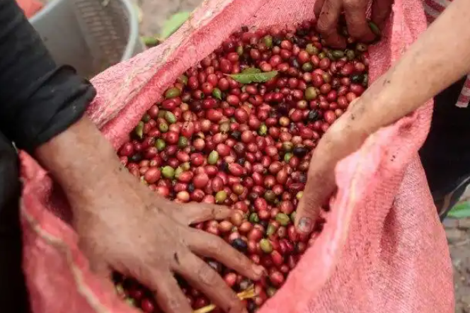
How far into the scene is the gray plastic basket, counting from the camera? Give it in metres.
1.98 m.

Say the depth of the spot at pixel x=400, y=30. Give it in metres.
1.27 m.

Which is farther from the spot the photo was taken from, the spot at pixel x=317, y=219 or the spot at pixel x=302, y=62?
The spot at pixel x=302, y=62.

how far away is the spot at pixel x=23, y=115 from the camera in this shot
Give it in metres.
1.14 m.

